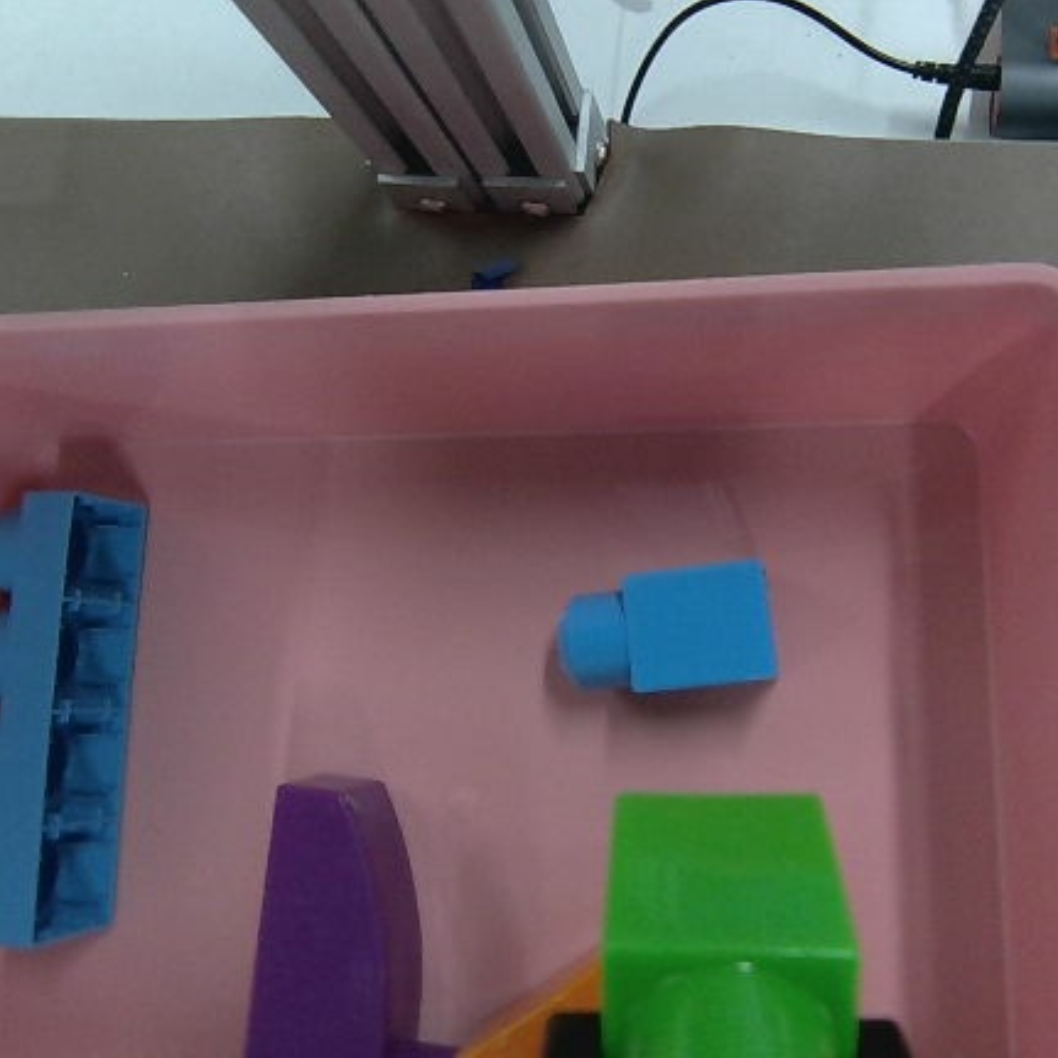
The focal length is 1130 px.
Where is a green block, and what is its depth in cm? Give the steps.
Position in the image: (725, 934)
Opposite edges: (605, 925), (853, 925)
Size in pixels = 853 - 605 = 248 px
Actual size ≈ 3.0 cm
Depth = focal length * actual size / size in pixels = 1130 * 3.0 / 248 = 13.7 cm
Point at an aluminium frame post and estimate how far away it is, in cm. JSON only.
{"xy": [460, 52], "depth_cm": 27.6}
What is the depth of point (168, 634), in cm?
35.8
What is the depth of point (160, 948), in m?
0.341
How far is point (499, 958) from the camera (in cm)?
32.4
